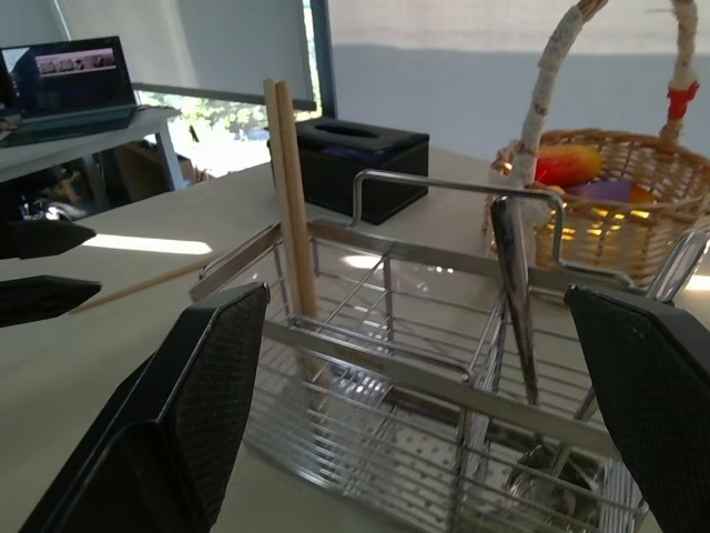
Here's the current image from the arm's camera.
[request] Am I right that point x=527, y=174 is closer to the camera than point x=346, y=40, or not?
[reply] Yes
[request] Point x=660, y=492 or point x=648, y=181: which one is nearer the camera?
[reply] Looking at point x=660, y=492 and point x=648, y=181, what sits nearer the lens is point x=660, y=492.
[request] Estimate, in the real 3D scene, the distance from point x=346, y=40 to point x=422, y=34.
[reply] Measured in 3D, the distance from point x=346, y=40 to point x=422, y=34 is 21.4 centimetres.
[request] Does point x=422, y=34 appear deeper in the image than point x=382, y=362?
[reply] Yes
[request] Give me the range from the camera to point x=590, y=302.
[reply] The distance between the lens and point x=590, y=302 is 9.3 centimetres.
